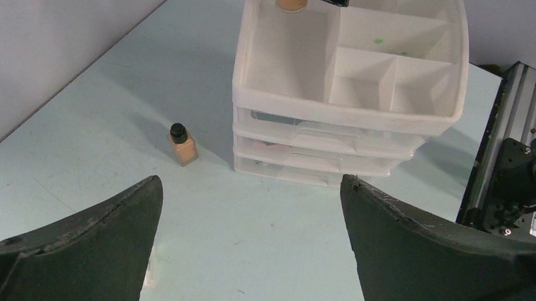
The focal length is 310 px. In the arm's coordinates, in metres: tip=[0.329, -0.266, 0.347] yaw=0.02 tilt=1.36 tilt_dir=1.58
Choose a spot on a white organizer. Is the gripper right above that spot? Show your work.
White organizer: at (351, 73)
Spot straight below the gripper: (243, 262)
Gap right in the image ≈ 0.116 m
Gap up in the image ≈ 0.174 m
Image right, in the arm's axes = (cos(yaw), sin(yaw)) = (cos(0.02), sin(0.02)) = (1.000, 0.020)
Image up, in the arm's axes = (-sin(yaw), cos(yaw)) = (-0.020, 1.000)
Move = gap right × image right + gap up × image up = 0.116 × (1.000, 0.020) + 0.174 × (-0.020, 1.000) = (0.113, 0.176) m
Target = tip + move = (0.329, -0.266) + (0.113, 0.176) = (0.442, -0.090) m
Length of the move = √(0.113² + 0.176²) = 0.209 m
Lined up (within 0.02 m)? 0.209 ≥ 0.02, so no
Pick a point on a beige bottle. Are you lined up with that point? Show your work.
Beige bottle: at (180, 139)
Spot straight below the gripper: (243, 262)
Gap right in the image ≈ -0.093 m
Gap up in the image ≈ 0.159 m
Image right, in the arm's axes = (cos(yaw), sin(yaw)) = (cos(0.02), sin(0.02)) = (1.000, 0.020)
Image up, in the arm's axes = (-sin(yaw), cos(yaw)) = (-0.020, 1.000)
Move = gap right × image right + gap up × image up = -0.093 × (1.000, 0.020) + 0.159 × (-0.020, 1.000) = (-0.096, 0.157) m
Target = tip + move = (0.329, -0.266) + (-0.096, 0.157) = (0.233, -0.109) m
Length of the move = √((-0.096)² + 0.157²) = 0.184 m
Lined up (within 0.02 m)? 0.184 ≥ 0.02, so no
